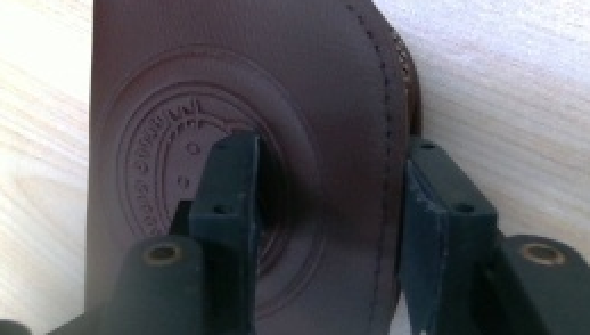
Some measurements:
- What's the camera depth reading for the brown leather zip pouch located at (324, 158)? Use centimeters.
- about 10.2 centimeters
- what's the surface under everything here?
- light wood-grain surface
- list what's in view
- brown leather-like pouch, gripper fingers, wooden surface
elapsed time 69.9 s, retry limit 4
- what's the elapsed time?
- 69.9 s
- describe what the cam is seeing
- Dark gripper fingers are around a dark brown, leather-looking item with stitched edging and a round embossed emblem.
